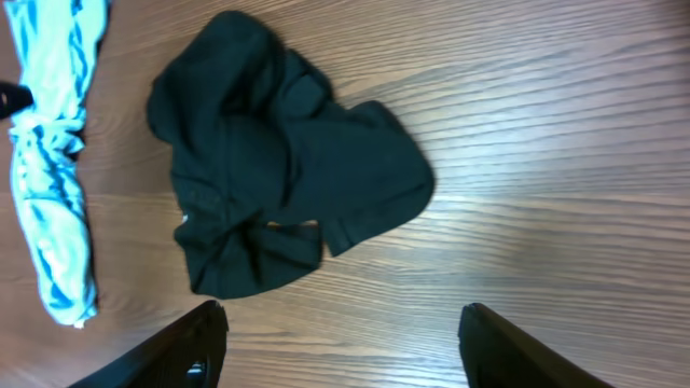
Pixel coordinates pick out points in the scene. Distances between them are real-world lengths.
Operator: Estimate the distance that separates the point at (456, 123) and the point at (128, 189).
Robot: 48.1 cm
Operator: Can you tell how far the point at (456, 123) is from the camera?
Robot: 32.4 cm
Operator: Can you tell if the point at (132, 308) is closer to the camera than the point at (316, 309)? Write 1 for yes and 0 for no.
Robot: 0
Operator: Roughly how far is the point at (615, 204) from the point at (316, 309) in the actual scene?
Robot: 30.2 cm
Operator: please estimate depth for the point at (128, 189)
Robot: 52.9 cm
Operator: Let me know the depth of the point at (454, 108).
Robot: 32.4 cm
